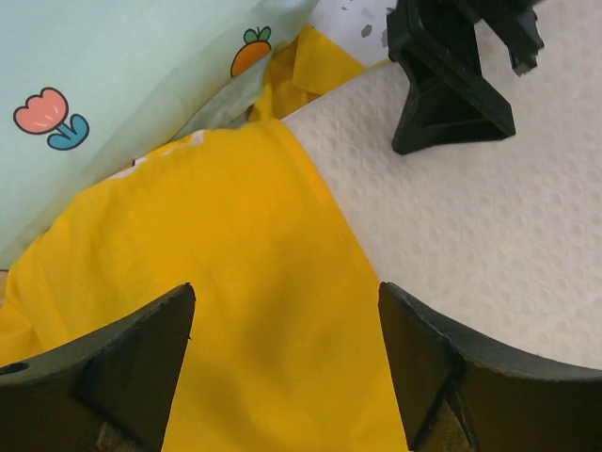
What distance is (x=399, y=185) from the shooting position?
0.824 feet

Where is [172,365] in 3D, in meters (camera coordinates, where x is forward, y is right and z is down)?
(0.122, -0.045, 0.046)

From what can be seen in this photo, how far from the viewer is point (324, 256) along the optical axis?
23.1cm

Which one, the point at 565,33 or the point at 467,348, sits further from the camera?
the point at 565,33

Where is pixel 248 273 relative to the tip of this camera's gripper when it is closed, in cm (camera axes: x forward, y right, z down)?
(7.9, -2.8, 0.3)

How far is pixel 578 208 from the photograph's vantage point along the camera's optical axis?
254 millimetres

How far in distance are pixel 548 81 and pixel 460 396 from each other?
27.5 cm

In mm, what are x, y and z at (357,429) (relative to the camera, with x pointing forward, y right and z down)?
(226, 32, 124)

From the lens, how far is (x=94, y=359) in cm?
7.8

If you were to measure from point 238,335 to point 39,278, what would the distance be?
133 mm

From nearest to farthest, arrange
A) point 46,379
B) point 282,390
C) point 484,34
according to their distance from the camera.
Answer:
point 46,379 → point 282,390 → point 484,34

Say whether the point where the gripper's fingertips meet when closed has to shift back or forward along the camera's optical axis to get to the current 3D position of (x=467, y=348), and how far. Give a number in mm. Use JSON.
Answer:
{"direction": "back", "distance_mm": 66}

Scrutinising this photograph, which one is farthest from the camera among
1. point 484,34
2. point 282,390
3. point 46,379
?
point 484,34

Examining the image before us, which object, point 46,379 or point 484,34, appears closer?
point 46,379

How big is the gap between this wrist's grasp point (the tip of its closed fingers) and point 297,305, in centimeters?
8.0

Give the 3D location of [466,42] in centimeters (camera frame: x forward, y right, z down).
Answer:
(17.6, 7.7, -9.0)

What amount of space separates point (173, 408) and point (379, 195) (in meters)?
0.184

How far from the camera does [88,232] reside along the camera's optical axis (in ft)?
0.737

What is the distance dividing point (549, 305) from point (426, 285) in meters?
0.084

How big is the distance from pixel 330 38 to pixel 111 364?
33.3 cm

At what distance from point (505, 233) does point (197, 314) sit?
20.9 cm

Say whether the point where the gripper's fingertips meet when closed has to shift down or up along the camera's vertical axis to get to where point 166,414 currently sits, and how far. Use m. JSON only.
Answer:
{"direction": "down", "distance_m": 0.035}

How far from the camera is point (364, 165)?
257 mm

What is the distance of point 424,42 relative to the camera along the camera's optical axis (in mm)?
154

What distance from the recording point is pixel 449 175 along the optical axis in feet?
0.827

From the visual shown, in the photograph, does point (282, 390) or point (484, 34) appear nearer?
point (282, 390)

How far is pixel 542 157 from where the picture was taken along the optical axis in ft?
0.842
